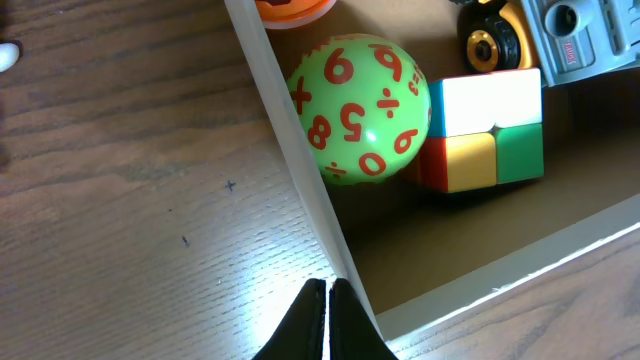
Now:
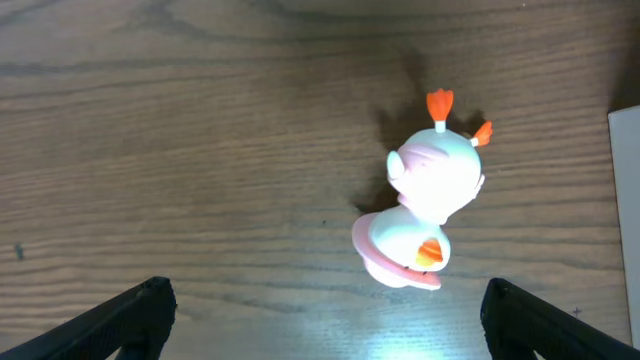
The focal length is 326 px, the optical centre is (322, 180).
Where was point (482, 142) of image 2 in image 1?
out of view
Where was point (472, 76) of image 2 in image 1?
out of view
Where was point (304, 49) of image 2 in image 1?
out of view
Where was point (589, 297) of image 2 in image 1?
[240, 162]
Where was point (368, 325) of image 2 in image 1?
out of view
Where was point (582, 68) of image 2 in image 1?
out of view
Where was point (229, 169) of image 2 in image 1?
out of view
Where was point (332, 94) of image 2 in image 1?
out of view
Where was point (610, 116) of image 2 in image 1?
out of view
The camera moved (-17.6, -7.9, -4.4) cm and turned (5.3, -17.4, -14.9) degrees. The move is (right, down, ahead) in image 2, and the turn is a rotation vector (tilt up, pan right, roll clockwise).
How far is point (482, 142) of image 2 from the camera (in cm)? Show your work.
In image 1: out of view, so can't triangulate
Estimated depth ≈ 21.9 cm
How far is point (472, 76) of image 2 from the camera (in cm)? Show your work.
In image 1: out of view, so can't triangulate
Estimated depth ≈ 23.2 cm
